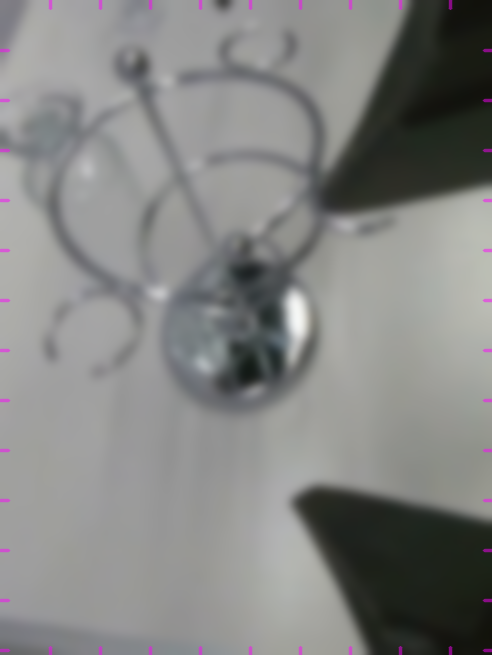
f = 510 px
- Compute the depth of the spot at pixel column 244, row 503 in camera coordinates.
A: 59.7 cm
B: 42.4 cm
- B
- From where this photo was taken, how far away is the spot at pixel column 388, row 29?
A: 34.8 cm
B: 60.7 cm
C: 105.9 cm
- B
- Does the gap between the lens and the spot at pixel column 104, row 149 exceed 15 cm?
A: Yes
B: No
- A
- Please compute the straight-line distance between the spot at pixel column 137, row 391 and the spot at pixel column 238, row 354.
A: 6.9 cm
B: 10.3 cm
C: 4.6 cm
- B
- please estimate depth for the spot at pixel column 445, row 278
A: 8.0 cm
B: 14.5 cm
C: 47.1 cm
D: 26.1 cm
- C
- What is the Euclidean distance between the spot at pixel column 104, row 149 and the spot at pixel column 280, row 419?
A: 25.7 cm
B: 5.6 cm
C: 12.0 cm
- A
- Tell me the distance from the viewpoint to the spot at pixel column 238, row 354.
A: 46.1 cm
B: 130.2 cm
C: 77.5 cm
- A
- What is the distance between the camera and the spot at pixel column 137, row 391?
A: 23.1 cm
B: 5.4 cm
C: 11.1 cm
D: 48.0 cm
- D
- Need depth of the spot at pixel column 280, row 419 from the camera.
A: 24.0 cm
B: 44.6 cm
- B
